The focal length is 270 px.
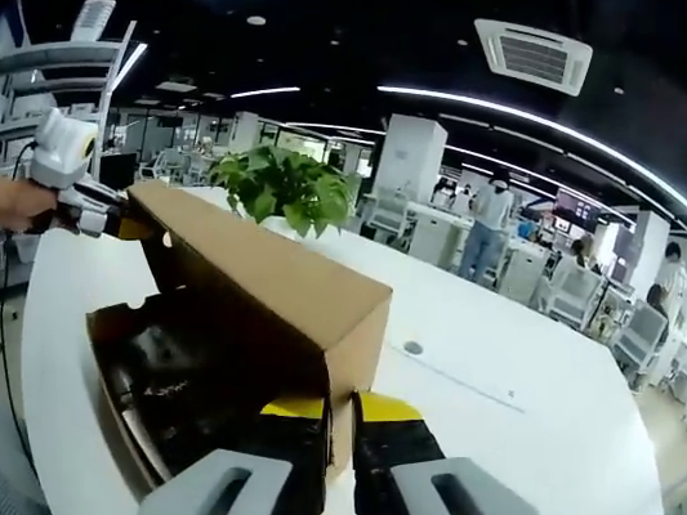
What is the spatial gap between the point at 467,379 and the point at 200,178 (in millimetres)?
5299

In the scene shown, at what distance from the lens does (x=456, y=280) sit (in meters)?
0.928

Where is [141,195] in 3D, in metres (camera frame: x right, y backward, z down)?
(-0.197, -0.208, -0.063)

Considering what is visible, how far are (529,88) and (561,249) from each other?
78.29 inches

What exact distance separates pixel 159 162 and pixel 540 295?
247.64 inches

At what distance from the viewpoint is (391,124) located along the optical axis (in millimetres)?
5216

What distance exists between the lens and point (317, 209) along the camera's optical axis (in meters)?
0.670

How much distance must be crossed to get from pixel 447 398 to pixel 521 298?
9.513 feet

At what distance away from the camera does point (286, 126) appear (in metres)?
5.756

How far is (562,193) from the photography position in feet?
7.891

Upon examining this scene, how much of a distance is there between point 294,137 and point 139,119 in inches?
151.27

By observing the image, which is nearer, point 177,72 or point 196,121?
point 177,72

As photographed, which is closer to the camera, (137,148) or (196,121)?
(137,148)

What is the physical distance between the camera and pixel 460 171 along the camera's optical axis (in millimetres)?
5633

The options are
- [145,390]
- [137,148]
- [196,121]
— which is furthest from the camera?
[196,121]

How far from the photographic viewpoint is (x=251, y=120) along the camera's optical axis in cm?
567.2

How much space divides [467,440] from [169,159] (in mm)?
5840

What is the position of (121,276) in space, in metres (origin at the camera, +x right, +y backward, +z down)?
(-0.477, -0.443, 0.037)

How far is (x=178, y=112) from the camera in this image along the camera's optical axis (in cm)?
491.0

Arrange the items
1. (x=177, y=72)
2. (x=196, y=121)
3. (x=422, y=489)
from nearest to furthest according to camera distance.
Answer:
(x=422, y=489)
(x=177, y=72)
(x=196, y=121)

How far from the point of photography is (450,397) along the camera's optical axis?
36.2cm

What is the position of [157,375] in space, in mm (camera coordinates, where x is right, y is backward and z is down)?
(-188, -210, 119)

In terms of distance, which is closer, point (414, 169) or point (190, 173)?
point (190, 173)
